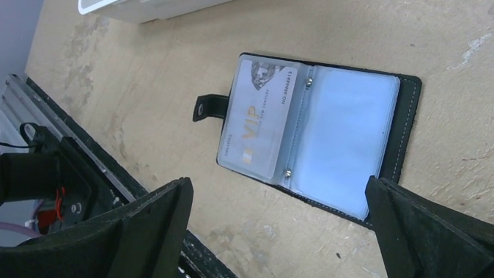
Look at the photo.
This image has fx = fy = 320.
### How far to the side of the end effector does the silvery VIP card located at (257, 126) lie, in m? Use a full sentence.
The lateral offset of the silvery VIP card located at (257, 126) from the gripper fingertips is 0.019 meters to the left.

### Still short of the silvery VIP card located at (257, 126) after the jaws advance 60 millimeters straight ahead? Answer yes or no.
yes

